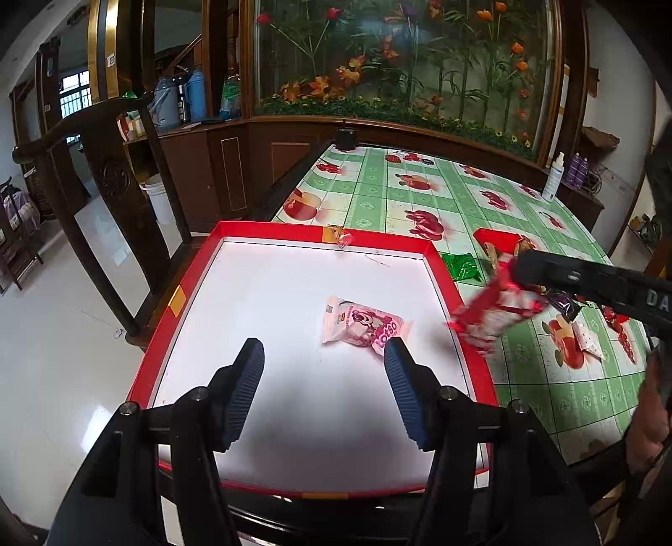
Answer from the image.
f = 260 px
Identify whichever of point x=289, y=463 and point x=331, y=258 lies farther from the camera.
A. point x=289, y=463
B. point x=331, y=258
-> B. point x=331, y=258
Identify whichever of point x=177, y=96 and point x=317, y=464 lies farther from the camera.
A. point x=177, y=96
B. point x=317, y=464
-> A. point x=177, y=96
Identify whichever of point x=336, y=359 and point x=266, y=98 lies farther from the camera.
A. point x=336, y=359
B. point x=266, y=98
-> B. point x=266, y=98
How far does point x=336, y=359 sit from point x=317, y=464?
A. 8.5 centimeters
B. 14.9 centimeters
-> A. 8.5 centimeters
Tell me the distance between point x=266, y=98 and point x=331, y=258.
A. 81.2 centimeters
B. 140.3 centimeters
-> B. 140.3 centimeters
